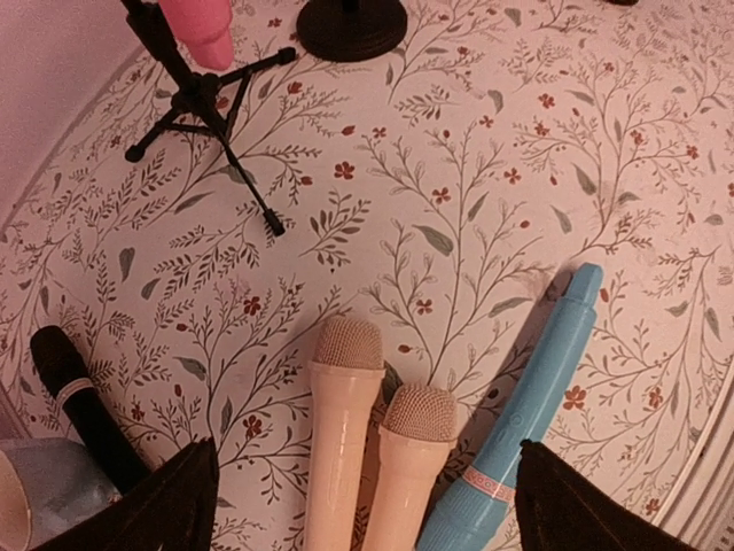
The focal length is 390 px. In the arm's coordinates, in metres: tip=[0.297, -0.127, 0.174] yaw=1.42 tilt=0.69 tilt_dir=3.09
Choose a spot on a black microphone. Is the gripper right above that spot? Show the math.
Black microphone: at (60, 364)
Going straight down, the gripper lands at: (384, 409)
Offset right in the image ≈ -0.266 m
Offset up in the image ≈ 0.012 m
Image right, in the arm's axes = (cos(yaw), sin(yaw)) = (cos(1.42), sin(1.42)) = (0.150, 0.989)
Image up, in the arm's axes = (-sin(yaw), cos(yaw)) = (-0.989, 0.150)
Move = offset right * image right + offset up * image up = -0.266 * (0.150, 0.989) + 0.012 * (-0.989, 0.150) = (-0.052, -0.261) m
Goal = tip + move = (0.297, -0.127) + (-0.052, -0.261) = (0.245, -0.388) m
Distance to move = sqrt((-0.052)^2 + (-0.261)^2) = 0.266 m
Lined up (within 0.02 m)? 0.266 >= 0.02, so no
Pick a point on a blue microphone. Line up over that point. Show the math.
Blue microphone: at (467, 517)
Going straight down, the gripper lands at: (384, 409)
Offset right in the image ≈ 0.052 m
Offset up in the image ≈ -0.070 m
Image right, in the arm's axes = (cos(yaw), sin(yaw)) = (cos(1.42), sin(1.42)) = (0.150, 0.989)
Image up, in the arm's axes = (-sin(yaw), cos(yaw)) = (-0.989, 0.150)
Move = offset right * image right + offset up * image up = 0.052 * (0.150, 0.989) + (-0.070) * (-0.989, 0.150) = (0.077, 0.041) m
Goal = tip + move = (0.297, -0.127) + (0.077, 0.041) = (0.374, -0.086) m
Distance to move = sqrt(0.077^2 + 0.041^2) = 0.087 m
Lined up before moving (within 0.02 m)? 0.087 >= 0.02, so no
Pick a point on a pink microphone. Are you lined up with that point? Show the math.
Pink microphone: at (200, 22)
Going straight down, the gripper lands at: (384, 409)
Offset right in the image ≈ -0.077 m
Offset up in the image ≈ 0.175 m
Image right, in the arm's axes = (cos(yaw), sin(yaw)) = (cos(1.42), sin(1.42)) = (0.150, 0.989)
Image up, in the arm's axes = (-sin(yaw), cos(yaw)) = (-0.989, 0.150)
Move = offset right * image right + offset up * image up = -0.077 * (0.150, 0.989) + 0.175 * (-0.989, 0.150) = (-0.185, -0.050) m
Goal = tip + move = (0.297, -0.127) + (-0.185, -0.050) = (0.112, -0.177) m
Distance to move = sqrt((-0.185)^2 + (-0.050)^2) = 0.192 m
Lined up (within 0.02 m)? 0.192 >= 0.02, so no
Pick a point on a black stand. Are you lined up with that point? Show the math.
Black stand: at (337, 29)
Going straight down, the gripper lands at: (384, 409)
Offset right in the image ≈ -0.040 m
Offset up in the image ≈ 0.334 m
Image right, in the arm's axes = (cos(yaw), sin(yaw)) = (cos(1.42), sin(1.42)) = (0.150, 0.989)
Image up, in the arm's axes = (-sin(yaw), cos(yaw)) = (-0.989, 0.150)
Move = offset right * image right + offset up * image up = -0.040 * (0.150, 0.989) + 0.334 * (-0.989, 0.150) = (-0.336, 0.011) m
Goal = tip + move = (0.297, -0.127) + (-0.336, 0.011) = (-0.039, -0.116) m
Distance to move = sqrt((-0.336)^2 + 0.011^2) = 0.336 m
Lined up (within 0.02 m)? 0.336 >= 0.02, so no
